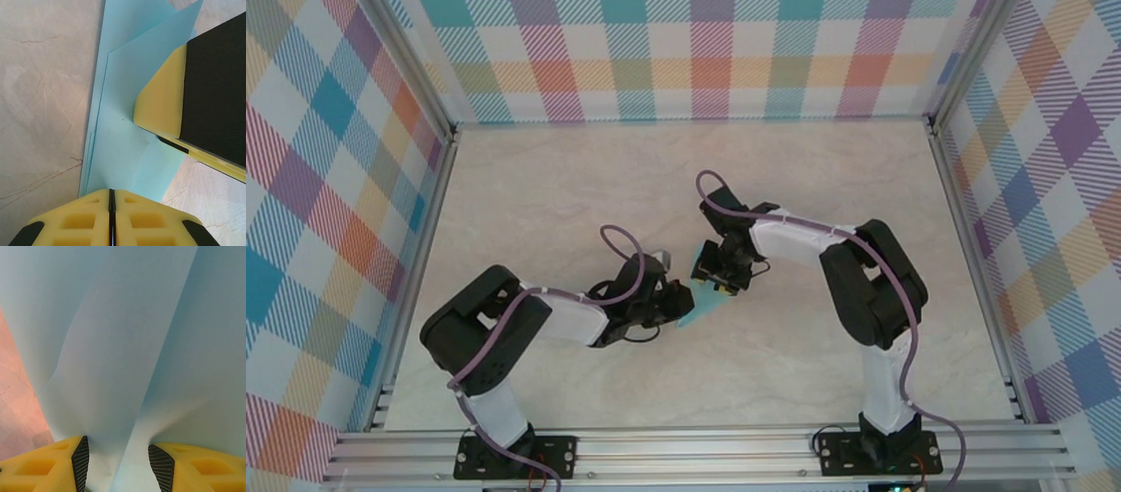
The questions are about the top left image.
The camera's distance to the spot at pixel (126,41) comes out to 11 cm.
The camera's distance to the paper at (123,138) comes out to 11 cm.
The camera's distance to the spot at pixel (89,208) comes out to 7 cm.
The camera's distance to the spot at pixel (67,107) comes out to 8 cm.
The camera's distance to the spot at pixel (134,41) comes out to 11 cm.
